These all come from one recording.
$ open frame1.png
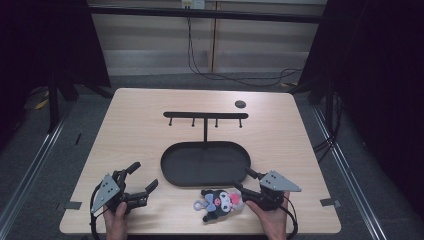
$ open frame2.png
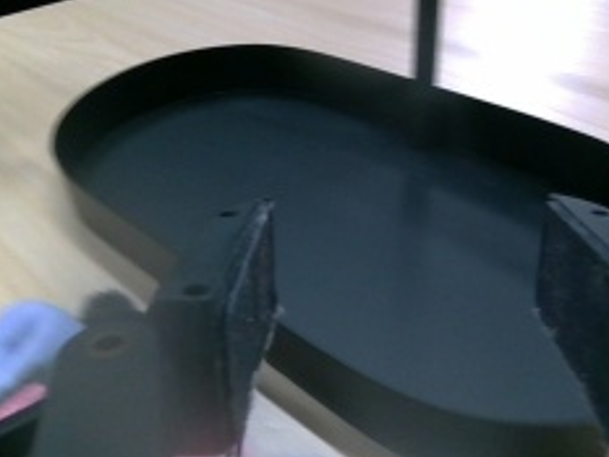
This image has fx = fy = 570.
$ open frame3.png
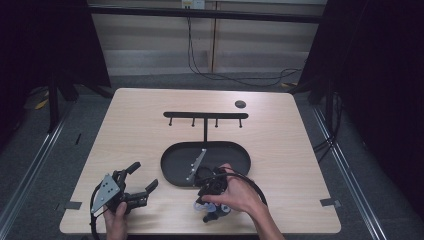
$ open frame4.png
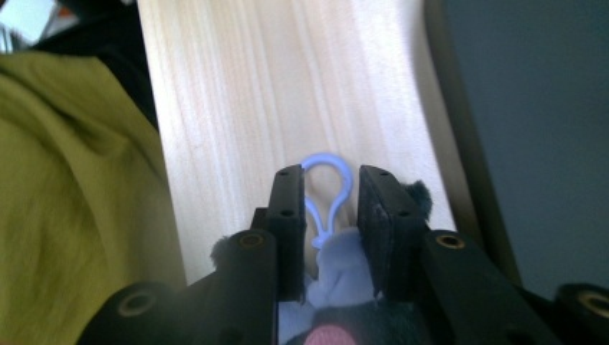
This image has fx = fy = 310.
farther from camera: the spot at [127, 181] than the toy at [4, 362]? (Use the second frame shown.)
yes
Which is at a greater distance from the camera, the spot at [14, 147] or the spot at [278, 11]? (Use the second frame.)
spot at [278, 11]
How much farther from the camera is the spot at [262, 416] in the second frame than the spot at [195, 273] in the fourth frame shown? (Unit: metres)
0.028
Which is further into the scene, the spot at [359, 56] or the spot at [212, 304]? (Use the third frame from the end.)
spot at [359, 56]
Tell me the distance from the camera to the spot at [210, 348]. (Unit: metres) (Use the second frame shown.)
0.076
